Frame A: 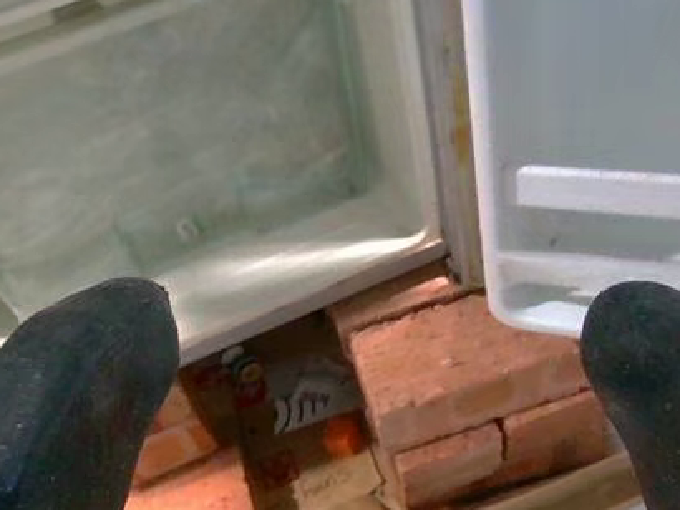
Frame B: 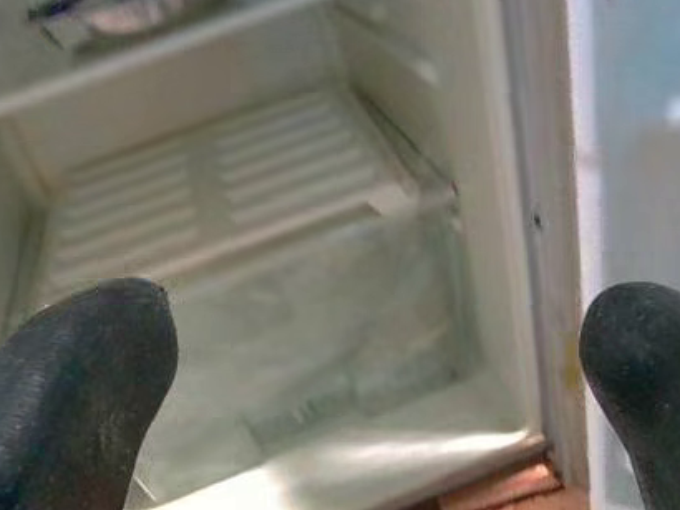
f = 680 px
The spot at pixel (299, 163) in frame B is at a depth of 591 millimetres.
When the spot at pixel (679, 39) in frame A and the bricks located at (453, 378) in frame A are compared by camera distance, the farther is the bricks located at (453, 378) in frame A.
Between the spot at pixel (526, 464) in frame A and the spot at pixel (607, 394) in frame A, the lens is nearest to the spot at pixel (607, 394) in frame A.
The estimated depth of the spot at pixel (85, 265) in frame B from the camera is 548 millimetres.
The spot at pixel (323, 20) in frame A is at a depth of 530 millimetres.
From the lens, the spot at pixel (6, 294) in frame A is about 570 millimetres away.
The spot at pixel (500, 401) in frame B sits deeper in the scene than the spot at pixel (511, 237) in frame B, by 163 millimetres.
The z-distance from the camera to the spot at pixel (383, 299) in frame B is 596 millimetres.
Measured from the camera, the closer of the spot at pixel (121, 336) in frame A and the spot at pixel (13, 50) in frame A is the spot at pixel (121, 336) in frame A.
